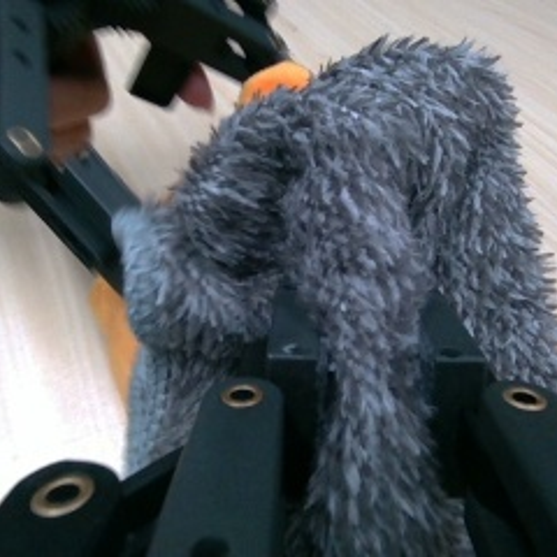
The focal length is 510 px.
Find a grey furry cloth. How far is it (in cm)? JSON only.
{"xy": [349, 193], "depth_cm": 8.3}
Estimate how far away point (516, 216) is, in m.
0.097
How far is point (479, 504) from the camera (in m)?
0.068
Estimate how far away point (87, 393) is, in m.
0.194
